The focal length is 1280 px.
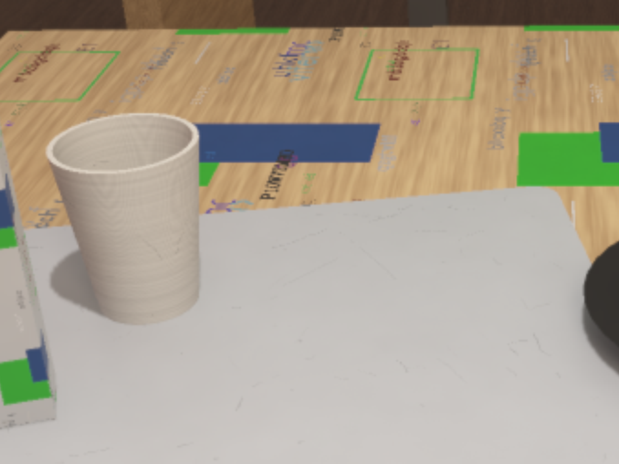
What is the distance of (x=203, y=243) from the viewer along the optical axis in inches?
29.81

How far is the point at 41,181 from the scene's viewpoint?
2.801 feet

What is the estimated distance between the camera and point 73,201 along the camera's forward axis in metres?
0.648

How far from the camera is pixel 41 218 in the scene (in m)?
0.805

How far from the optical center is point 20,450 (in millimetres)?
591
